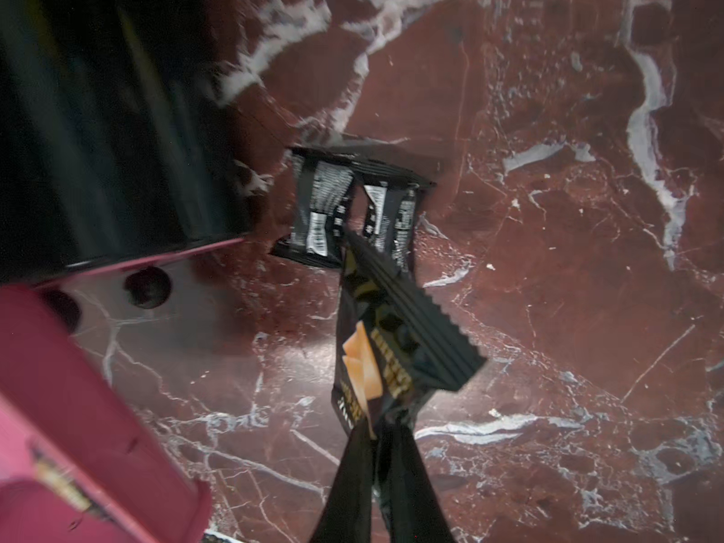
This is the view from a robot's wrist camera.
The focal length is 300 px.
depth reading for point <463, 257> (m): 0.201
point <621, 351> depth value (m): 0.184
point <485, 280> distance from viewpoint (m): 0.199
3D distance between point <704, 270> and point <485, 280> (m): 0.119
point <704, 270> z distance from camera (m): 0.164
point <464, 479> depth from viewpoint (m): 0.235
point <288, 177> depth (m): 0.227
